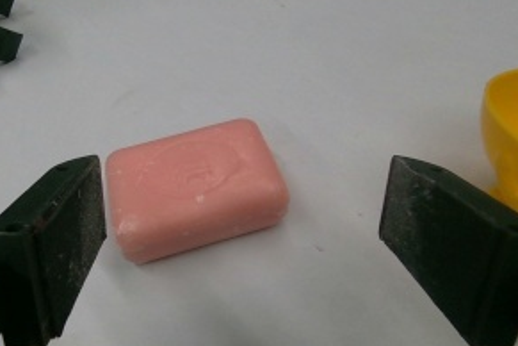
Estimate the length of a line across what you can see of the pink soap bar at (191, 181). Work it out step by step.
Actual span ≈ 5.4 cm
Endpoints: (178, 134), (210, 243)
Apparent span = √((210 − 178)² + (243 − 134)²) = 114 px
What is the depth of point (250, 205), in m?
0.164
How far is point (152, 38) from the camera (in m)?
0.295
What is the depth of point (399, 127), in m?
0.215
